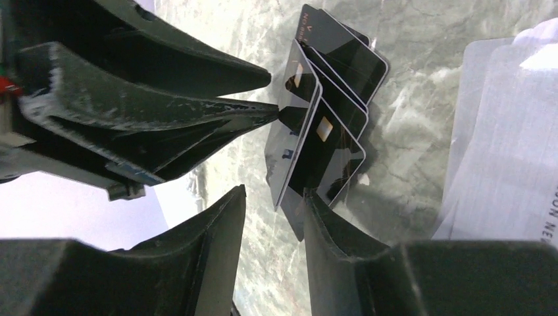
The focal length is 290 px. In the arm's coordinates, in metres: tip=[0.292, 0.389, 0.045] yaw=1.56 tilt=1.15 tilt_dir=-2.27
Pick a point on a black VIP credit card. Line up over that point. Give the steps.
Black VIP credit card: at (331, 156)
Going straight down, the gripper lands at: (321, 182)
Gap right in the image ~ 0.016 m
Gap up in the image ~ 0.019 m
Image right, in the arm's axes = (cos(yaw), sin(yaw)) = (cos(1.56), sin(1.56)) = (0.011, 1.000)
Image up, in the arm's axes = (-sin(yaw), cos(yaw)) = (-1.000, 0.011)
Move = gap right * image right + gap up * image up = 0.016 * (0.011, 1.000) + 0.019 * (-1.000, 0.011) = (-0.019, 0.016) m
Goal = tip + move = (0.292, 0.389) + (-0.019, 0.016) = (0.273, 0.405) m
Distance to move = sqrt((-0.019)**2 + 0.016**2) = 0.025 m
Already lined up (within 0.02 m)? 0.025 >= 0.02, so no
